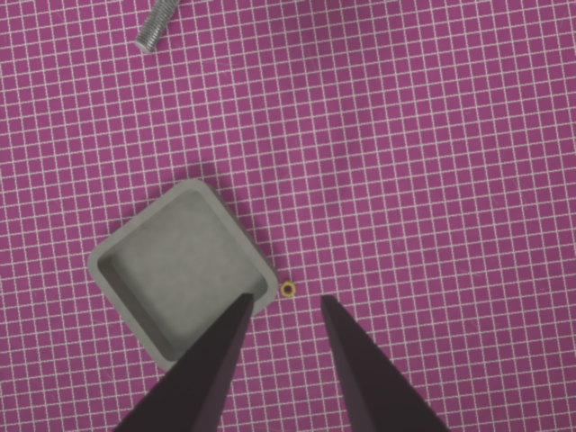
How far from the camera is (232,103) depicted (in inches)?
7.19

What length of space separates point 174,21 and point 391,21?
16.0 cm

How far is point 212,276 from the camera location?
179 millimetres

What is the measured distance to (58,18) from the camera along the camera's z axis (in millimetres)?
185

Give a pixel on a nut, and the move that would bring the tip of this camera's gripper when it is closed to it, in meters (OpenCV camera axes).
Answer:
(285, 292), offset (-0.001, 0.011, 0.047)

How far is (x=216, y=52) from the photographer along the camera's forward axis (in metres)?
0.18

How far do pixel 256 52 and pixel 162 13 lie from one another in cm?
6.7

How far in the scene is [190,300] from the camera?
17.9cm

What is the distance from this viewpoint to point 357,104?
181 mm

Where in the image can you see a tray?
(180,269)

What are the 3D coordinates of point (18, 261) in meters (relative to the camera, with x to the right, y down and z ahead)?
(-0.201, 0.034, 0.185)

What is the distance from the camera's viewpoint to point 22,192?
18.5 cm

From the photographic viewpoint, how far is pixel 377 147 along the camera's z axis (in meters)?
0.18

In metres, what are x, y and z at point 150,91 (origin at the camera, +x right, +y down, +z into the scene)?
(-0.102, -0.092, 0.184)

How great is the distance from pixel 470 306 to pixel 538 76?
0.568 feet

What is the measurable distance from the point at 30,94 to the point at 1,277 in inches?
5.44
